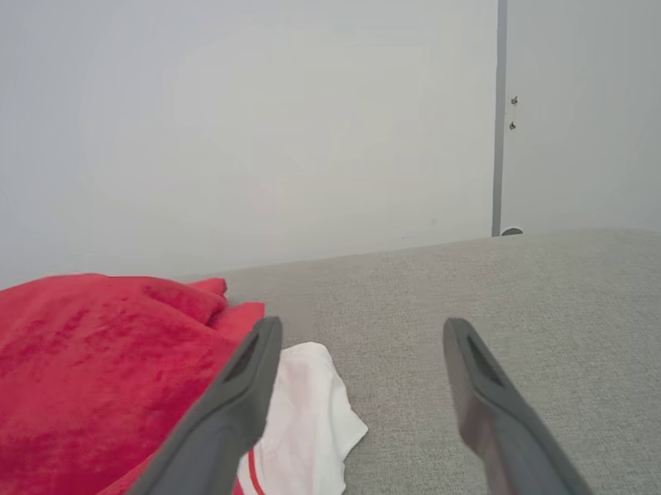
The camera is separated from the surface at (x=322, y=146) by 63.6 centimeters.
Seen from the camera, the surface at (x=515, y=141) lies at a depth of 64.2 centimeters.
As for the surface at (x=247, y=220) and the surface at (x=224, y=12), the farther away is the surface at (x=247, y=220).
